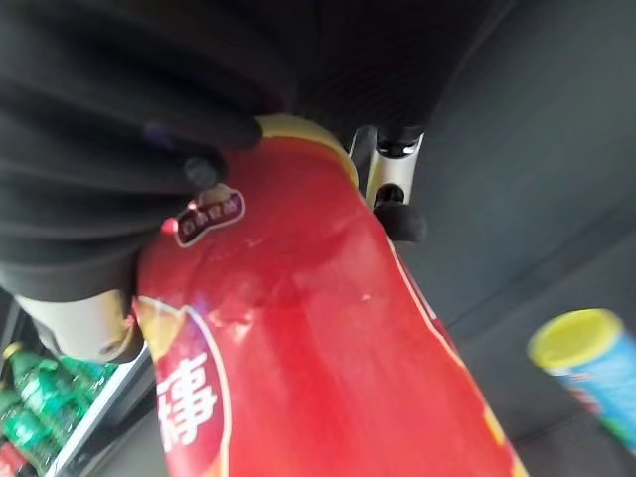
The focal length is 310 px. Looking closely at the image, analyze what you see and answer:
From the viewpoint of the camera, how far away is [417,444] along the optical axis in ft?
0.205

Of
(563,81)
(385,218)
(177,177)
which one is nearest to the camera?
(177,177)

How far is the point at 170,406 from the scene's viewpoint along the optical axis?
6.8 centimetres

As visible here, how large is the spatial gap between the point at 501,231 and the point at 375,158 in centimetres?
40.9

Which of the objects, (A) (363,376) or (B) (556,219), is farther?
(B) (556,219)

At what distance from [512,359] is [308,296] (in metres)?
0.533

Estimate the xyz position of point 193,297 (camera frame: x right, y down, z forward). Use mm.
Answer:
(-25, 10, 72)

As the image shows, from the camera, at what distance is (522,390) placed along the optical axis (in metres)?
0.475

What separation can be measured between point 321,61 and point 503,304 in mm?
503

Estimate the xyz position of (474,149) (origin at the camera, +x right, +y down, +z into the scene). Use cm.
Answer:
(22.3, -13.5, 40.6)

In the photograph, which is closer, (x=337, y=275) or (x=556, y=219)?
(x=337, y=275)

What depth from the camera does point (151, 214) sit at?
6.7cm

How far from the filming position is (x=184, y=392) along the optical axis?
0.220 ft

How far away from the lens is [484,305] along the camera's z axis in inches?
18.54

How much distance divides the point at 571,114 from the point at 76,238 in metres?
0.468

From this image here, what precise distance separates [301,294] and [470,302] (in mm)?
488

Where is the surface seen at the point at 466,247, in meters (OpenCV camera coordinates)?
(0.242, -0.009, 0.462)

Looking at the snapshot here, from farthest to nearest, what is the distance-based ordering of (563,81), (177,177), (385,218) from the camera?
(563,81), (385,218), (177,177)

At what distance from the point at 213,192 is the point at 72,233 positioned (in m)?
0.029

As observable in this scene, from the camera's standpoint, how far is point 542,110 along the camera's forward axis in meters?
0.352

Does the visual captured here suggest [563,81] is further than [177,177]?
Yes

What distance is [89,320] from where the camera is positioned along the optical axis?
85mm

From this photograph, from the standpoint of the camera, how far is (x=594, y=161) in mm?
365
